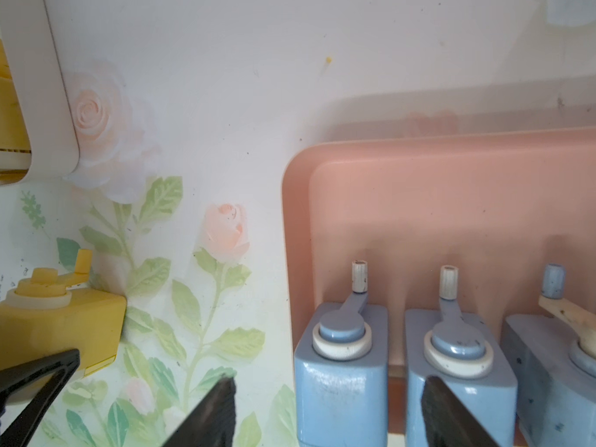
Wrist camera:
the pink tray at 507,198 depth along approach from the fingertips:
12.3 centimetres
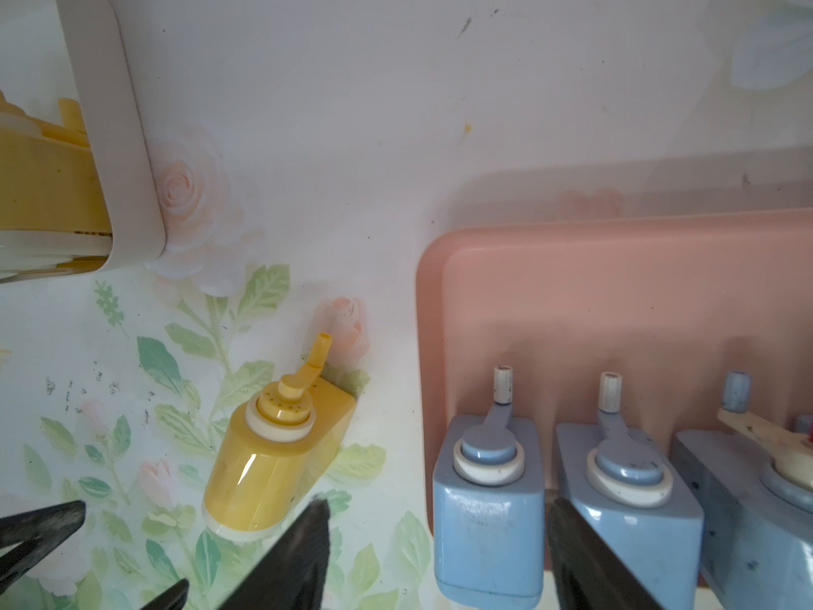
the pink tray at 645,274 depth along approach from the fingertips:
12.6 centimetres
